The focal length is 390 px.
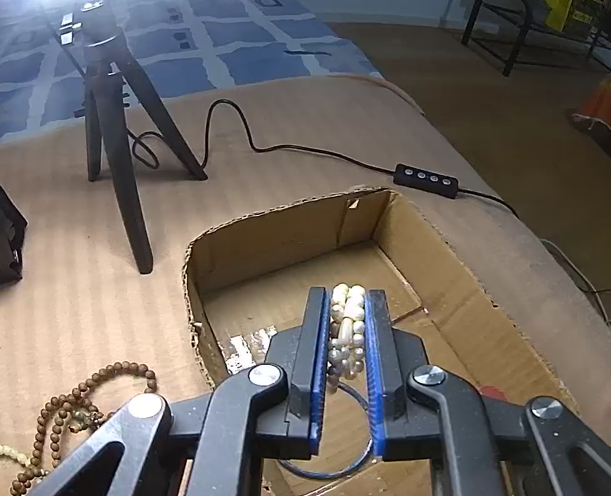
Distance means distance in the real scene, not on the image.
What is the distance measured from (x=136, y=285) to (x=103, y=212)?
0.293 ft

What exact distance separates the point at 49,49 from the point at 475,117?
47.99 inches

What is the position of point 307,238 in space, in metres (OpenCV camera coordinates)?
(0.001, -0.007, 0.287)

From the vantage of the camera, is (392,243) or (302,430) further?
(392,243)

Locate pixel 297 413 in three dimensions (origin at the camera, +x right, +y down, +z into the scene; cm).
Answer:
(-0.2, 3.6, 7.7)

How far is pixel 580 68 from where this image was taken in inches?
69.92

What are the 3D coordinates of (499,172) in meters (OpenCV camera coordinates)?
(0.540, -0.204, 0.963)

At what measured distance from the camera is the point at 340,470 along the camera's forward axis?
0.209 m

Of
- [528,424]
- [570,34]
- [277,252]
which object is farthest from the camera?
[570,34]

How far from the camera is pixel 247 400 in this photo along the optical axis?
0.076m

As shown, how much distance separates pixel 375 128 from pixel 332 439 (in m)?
0.353

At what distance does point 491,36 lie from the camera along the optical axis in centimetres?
171.9

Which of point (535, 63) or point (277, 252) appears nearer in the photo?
point (277, 252)

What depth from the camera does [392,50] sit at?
139.3 cm

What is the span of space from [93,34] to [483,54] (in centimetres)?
185.0

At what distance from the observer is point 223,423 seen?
6.9cm

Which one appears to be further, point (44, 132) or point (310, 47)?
point (310, 47)

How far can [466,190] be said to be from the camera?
1.246 ft

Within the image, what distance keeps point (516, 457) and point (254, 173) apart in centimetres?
34.6

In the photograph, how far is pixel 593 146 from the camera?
1.146 meters

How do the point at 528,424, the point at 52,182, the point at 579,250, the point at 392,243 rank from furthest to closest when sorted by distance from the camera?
the point at 579,250 → the point at 52,182 → the point at 392,243 → the point at 528,424

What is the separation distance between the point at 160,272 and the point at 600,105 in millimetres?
1576

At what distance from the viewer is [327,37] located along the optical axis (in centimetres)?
64.0
